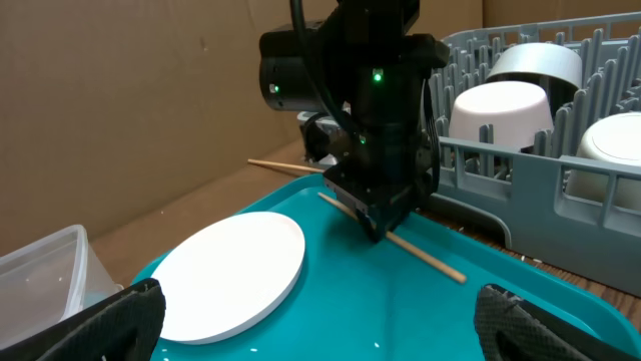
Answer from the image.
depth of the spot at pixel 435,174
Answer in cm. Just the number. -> 30.8
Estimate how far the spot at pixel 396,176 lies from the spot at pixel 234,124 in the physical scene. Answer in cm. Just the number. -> 41.6
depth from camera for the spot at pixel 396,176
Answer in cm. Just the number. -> 28.0
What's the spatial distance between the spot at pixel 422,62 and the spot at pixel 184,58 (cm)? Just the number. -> 44.5
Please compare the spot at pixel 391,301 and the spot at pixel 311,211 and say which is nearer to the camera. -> spot at pixel 391,301
